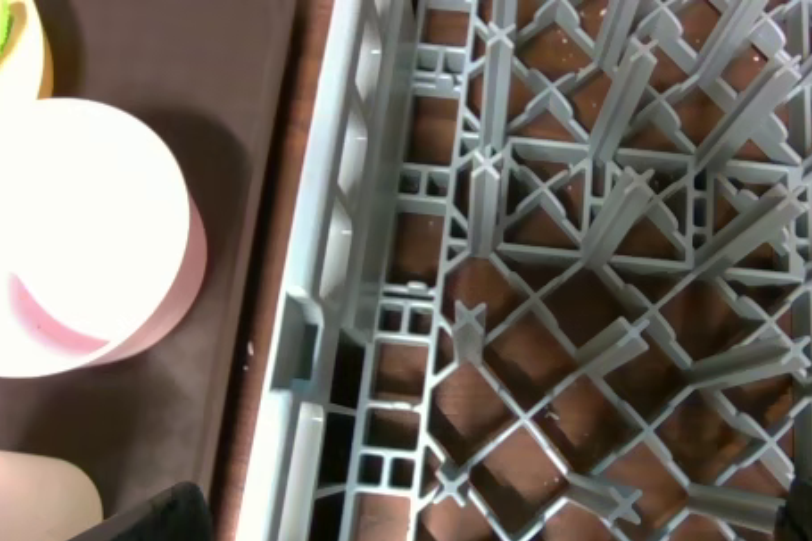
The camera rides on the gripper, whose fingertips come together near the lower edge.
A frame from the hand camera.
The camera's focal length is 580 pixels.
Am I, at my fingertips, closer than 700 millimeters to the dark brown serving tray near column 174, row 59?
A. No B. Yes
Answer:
B. Yes
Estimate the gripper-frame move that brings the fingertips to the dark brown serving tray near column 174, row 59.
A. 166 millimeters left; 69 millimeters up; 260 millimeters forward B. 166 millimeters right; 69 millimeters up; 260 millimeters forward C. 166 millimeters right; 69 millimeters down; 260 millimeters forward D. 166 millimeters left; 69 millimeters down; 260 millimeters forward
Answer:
A. 166 millimeters left; 69 millimeters up; 260 millimeters forward
